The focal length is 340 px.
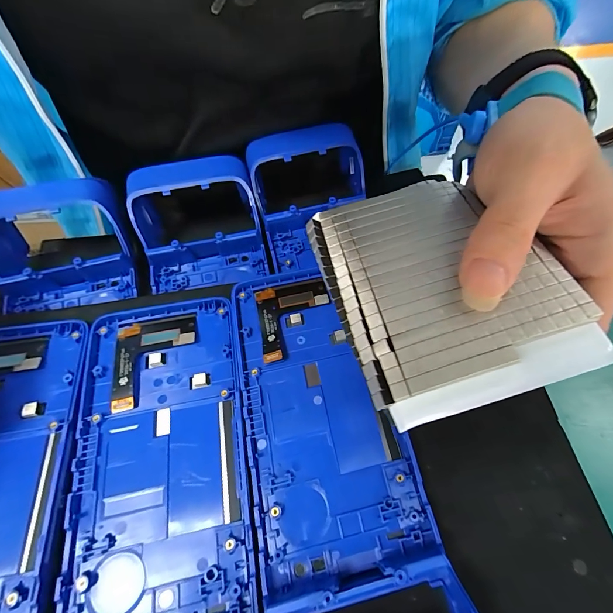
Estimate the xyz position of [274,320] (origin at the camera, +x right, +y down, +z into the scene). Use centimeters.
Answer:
(-1.8, 0.9, 20.5)

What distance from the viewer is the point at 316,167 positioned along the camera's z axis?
0.987 feet

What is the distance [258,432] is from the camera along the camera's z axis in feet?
0.58

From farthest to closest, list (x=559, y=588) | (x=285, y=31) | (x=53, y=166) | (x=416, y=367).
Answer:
(x=53, y=166), (x=285, y=31), (x=559, y=588), (x=416, y=367)

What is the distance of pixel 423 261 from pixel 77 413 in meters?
0.19

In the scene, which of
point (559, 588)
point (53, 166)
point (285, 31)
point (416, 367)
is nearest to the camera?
point (416, 367)

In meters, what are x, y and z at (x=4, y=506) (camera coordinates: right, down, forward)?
(-0.139, 0.094, 0.171)

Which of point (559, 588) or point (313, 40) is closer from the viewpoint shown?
point (559, 588)

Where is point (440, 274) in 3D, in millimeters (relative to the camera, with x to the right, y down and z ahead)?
(59, -14, 141)

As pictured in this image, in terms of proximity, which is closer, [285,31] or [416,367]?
[416,367]

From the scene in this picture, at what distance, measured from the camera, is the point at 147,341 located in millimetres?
205

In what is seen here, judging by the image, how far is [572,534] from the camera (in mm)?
147

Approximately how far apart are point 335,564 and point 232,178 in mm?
229

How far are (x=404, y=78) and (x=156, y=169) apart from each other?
0.18 metres

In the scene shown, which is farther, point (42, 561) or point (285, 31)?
point (285, 31)

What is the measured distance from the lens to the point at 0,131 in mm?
242

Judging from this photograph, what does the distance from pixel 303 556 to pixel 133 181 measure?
0.790 ft

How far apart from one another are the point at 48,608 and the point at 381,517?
14.3 cm

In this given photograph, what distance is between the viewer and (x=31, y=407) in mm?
189

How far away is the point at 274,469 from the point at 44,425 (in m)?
0.12

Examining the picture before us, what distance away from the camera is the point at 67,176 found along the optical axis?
0.28m

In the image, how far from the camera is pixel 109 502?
168 millimetres

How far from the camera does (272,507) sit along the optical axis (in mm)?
160
